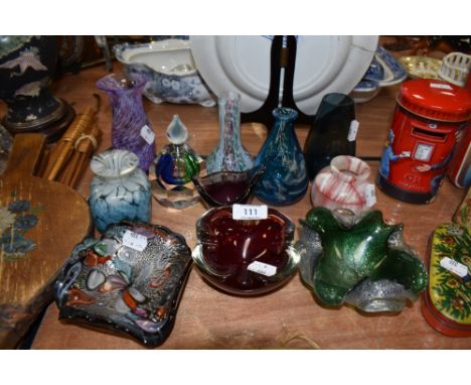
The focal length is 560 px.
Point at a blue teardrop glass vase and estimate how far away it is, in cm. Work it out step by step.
Position in the image: (282, 162)
Opposite edges: (281, 205), (284, 108)
Size in pixels = sqrt((284 - 281)**2 + (205 - 108)**2) = 97 px
Real size ~ 13.1 cm
Distance from the camera = focal length * real size / size in pixels = 560 * 13.1 / 97 = 75.6 cm
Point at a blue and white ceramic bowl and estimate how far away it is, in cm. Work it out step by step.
Position in the image: (166, 72)
Opposite edges: (115, 45), (214, 101)
Size in pixels = sqrt((214 - 115)**2 + (101 - 45)**2) = 114 px
Real size ~ 20.0 cm
Distance from the camera = focal length * real size / size in pixels = 560 * 20.0 / 114 = 98.2 cm
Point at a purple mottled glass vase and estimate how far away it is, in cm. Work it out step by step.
Position in the image: (130, 116)
Opposite edges: (116, 75), (146, 172)
Size in pixels = sqrt((146 - 116)**2 + (172 - 75)**2) = 102 px
Real size ~ 15.0 cm
Distance from the camera = focal length * real size / size in pixels = 560 * 15.0 / 102 = 82.4 cm
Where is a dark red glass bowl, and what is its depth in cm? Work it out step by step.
Position in the image: (246, 251)
Opposite edges: (197, 244), (299, 260)
Size in pixels = sqrt((299 - 197)**2 + (260 - 244)**2) = 103 px
Real size ~ 12.9 cm
Distance from the camera = focal length * real size / size in pixels = 560 * 12.9 / 103 = 70.1 cm
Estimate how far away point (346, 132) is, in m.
0.782
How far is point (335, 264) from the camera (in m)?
0.721
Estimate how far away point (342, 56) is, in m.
0.852
